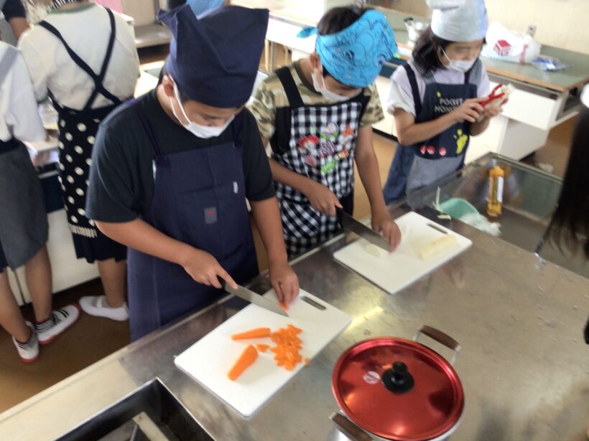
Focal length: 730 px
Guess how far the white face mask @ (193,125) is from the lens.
Approx. 162 centimeters
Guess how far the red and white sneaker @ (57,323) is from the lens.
Approx. 265 centimeters
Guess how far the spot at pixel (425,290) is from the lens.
Approx. 176 centimeters
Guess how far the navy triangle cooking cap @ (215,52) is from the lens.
Approx. 150 centimeters
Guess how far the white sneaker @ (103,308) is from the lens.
Approx. 272 centimeters
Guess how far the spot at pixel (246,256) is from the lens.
Approx. 190 centimeters
